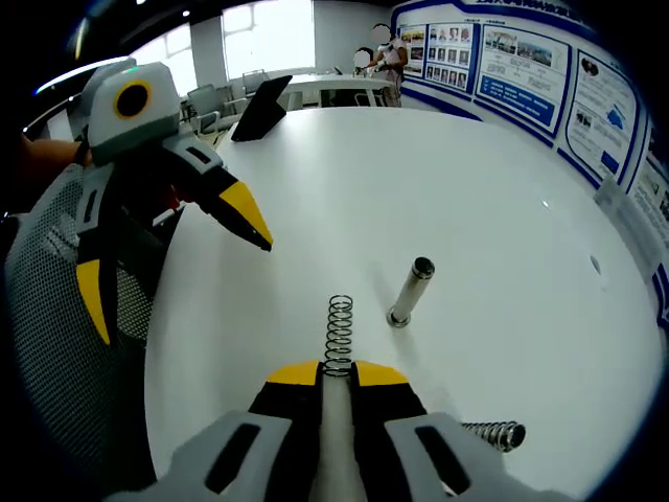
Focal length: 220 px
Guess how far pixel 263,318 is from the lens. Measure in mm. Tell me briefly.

Around 143 mm.

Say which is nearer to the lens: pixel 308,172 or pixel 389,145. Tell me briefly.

Pixel 308,172 is nearer the lens.

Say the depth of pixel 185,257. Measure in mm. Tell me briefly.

Its depth is about 178 mm.

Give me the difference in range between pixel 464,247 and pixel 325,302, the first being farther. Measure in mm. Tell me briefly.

by 33 mm

